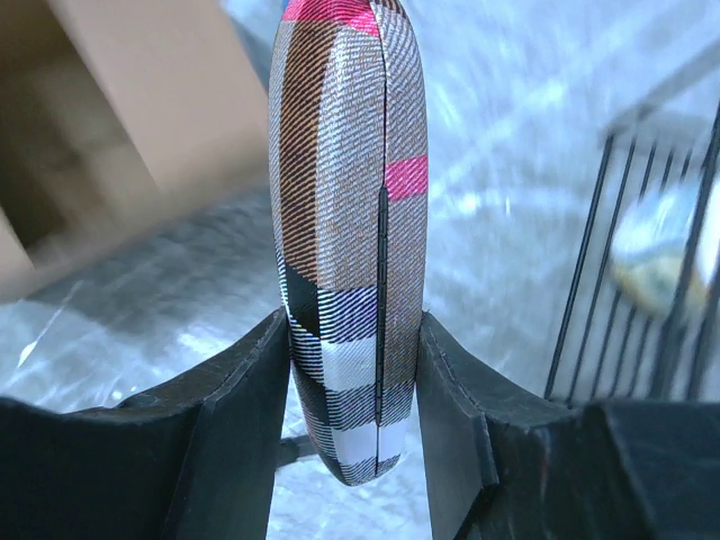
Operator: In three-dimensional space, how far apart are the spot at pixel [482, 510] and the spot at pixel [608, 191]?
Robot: They're about 14.0 inches apart.
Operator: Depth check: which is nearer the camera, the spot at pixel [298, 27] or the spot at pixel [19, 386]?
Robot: The spot at pixel [298, 27] is the nearer one.
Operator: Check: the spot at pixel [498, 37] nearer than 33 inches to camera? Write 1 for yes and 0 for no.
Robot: 1
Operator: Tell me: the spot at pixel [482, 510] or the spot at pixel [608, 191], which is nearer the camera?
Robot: The nearer one is the spot at pixel [482, 510].
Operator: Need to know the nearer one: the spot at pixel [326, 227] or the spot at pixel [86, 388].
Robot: The spot at pixel [326, 227] is the nearer one.
